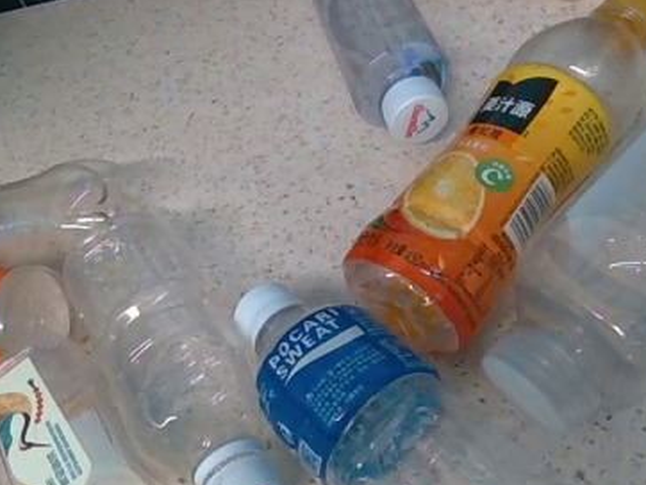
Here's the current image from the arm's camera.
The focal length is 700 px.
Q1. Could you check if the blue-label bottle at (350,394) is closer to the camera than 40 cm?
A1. yep

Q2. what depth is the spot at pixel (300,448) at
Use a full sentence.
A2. From where the picture was taken, the spot at pixel (300,448) is about 26.0 cm away.

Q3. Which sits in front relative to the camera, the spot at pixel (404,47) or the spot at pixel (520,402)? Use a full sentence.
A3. In the comparison between the spot at pixel (404,47) and the spot at pixel (520,402), the closer to the camera is the spot at pixel (520,402).

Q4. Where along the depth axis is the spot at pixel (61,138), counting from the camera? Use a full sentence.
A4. The distance from the camera to the spot at pixel (61,138) comes out to 49.8 cm.

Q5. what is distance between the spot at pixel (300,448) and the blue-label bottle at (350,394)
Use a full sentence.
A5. A string stretched from the spot at pixel (300,448) to the blue-label bottle at (350,394) would measure 3.1 cm.

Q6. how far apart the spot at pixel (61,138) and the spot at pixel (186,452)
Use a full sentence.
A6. A straight line from the spot at pixel (61,138) to the spot at pixel (186,452) would be 30.4 cm long.

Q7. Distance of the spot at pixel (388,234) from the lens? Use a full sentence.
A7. From the lens, the spot at pixel (388,234) is about 29.0 cm away.

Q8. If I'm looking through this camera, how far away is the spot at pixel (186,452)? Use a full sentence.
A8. The spot at pixel (186,452) lies at roughly 27.8 cm from the camera.

